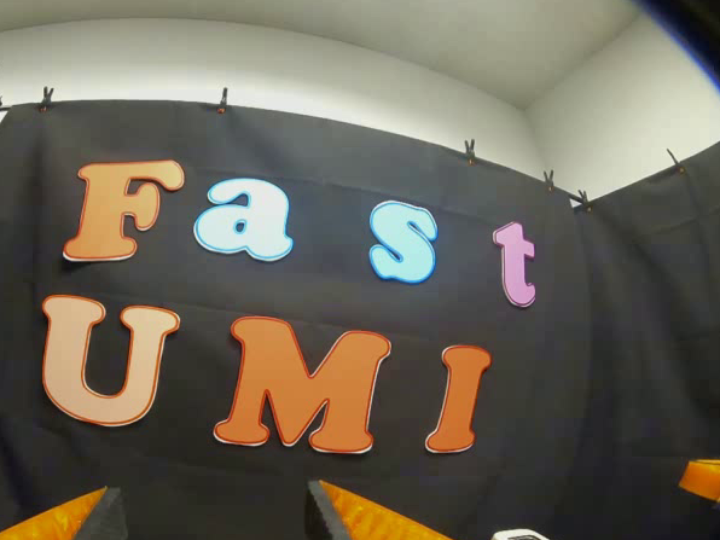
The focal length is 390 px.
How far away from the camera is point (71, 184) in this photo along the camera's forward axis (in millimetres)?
762

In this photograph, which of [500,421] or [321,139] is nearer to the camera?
[500,421]

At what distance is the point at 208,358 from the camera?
28.69 inches

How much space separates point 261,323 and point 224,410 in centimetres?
22.5

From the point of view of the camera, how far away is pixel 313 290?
2.849ft

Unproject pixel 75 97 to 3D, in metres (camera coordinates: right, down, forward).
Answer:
(-0.857, -0.719, 0.925)

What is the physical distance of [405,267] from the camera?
986 mm

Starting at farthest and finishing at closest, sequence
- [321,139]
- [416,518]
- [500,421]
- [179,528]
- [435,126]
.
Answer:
1. [435,126]
2. [321,139]
3. [500,421]
4. [416,518]
5. [179,528]

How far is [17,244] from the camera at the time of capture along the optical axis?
0.65 m

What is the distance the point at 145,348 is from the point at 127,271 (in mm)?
205

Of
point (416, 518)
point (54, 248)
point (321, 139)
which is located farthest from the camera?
point (321, 139)

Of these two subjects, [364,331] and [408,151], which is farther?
[408,151]

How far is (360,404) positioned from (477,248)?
0.61 meters

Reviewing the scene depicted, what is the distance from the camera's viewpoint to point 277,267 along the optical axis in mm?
861

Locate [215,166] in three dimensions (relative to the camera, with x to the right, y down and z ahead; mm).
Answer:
(-352, -316, 926)

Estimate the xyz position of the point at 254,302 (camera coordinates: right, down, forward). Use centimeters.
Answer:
(-22.7, 8.0, 80.7)

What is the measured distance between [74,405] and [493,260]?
117.3 cm

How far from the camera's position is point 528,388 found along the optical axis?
3.330 feet

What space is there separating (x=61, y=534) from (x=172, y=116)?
1168mm

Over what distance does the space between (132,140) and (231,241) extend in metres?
0.46

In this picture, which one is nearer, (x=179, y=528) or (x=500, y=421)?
(x=179, y=528)

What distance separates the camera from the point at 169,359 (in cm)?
69.8

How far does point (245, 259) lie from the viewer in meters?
0.84
